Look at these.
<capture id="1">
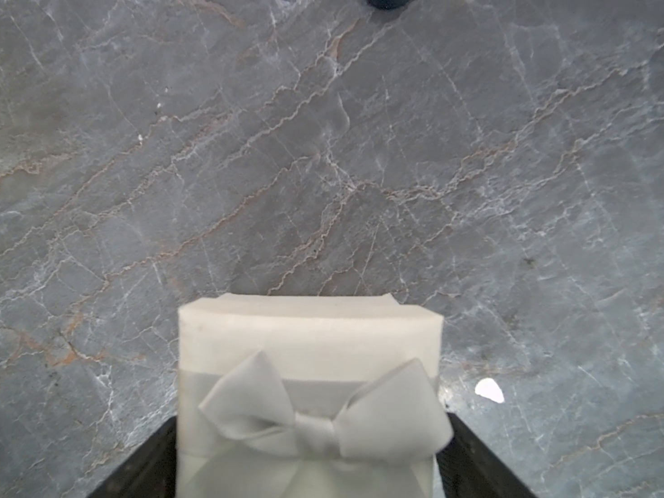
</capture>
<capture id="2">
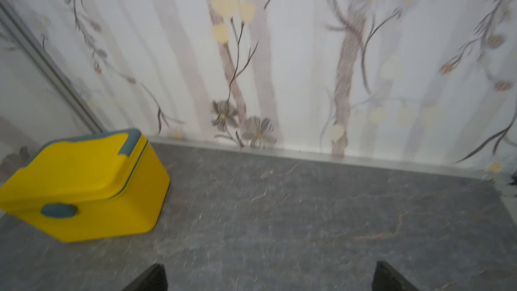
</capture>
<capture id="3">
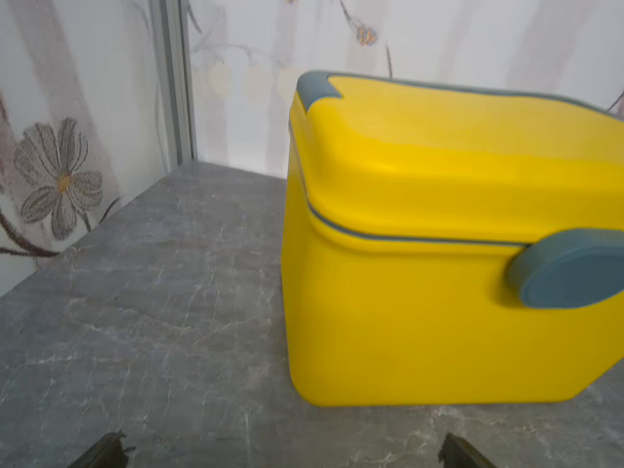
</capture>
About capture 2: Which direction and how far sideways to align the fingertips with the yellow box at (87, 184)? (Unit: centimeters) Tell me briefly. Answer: Roughly 30.1 cm to the left.
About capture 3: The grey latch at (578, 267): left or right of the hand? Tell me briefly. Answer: That's right.
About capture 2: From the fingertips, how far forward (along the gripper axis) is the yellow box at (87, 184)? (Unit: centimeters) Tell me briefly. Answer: 23.2 cm or so.
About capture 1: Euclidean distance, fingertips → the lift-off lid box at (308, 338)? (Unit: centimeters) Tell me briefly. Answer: The gap is 3.5 cm.
